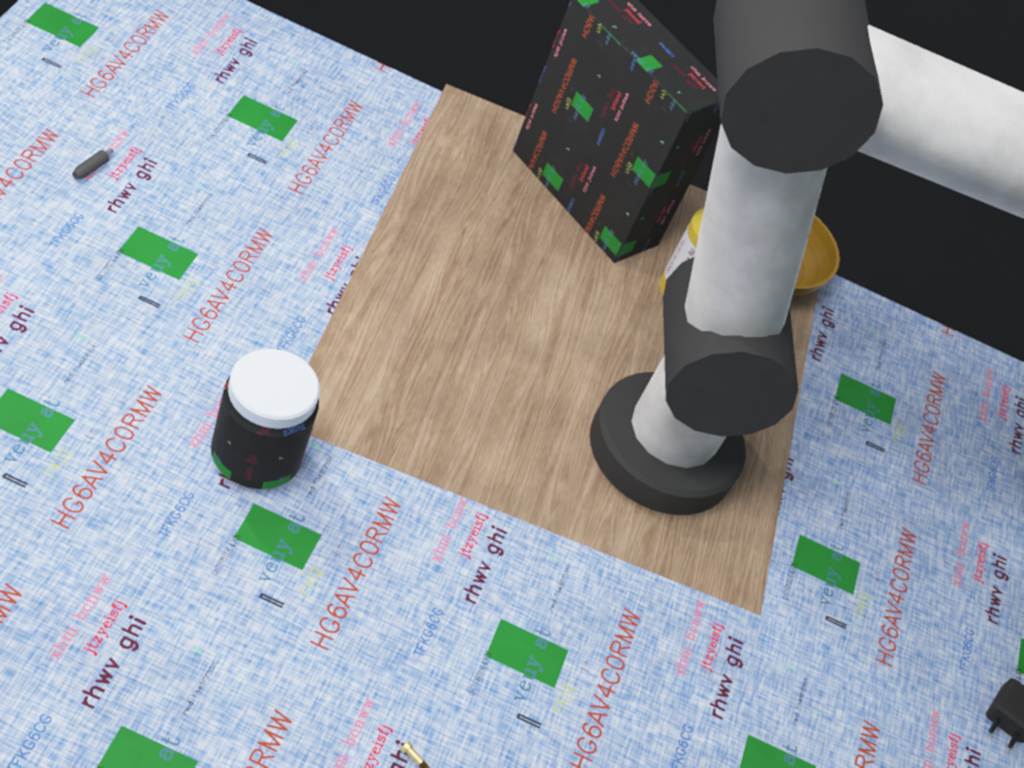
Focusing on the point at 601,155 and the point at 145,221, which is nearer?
the point at 145,221

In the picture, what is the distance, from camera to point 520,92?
2624 mm

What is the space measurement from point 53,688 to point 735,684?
0.529 meters

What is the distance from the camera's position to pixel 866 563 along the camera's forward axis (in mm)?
1364

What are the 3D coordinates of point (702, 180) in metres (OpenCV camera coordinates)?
(0.324, -0.346, 2.616)

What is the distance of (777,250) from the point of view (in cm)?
112.6

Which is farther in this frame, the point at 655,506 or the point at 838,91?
the point at 655,506

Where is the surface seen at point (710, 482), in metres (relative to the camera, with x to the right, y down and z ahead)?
(0.171, 0.085, 1.323)

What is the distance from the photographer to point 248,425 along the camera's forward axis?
116.7cm

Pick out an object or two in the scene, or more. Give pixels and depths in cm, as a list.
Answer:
- plug (92, 164): 138.2 cm
- charger (1008, 711): 127.7 cm

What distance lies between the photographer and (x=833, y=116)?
1.006 metres

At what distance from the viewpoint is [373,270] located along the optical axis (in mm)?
1414

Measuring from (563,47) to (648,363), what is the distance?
31.1 cm

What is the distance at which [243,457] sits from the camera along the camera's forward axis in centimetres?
119.3

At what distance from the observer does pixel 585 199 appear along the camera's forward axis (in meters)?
1.512

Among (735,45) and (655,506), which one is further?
(655,506)

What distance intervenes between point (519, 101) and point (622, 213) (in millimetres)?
1177

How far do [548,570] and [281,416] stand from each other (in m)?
0.261
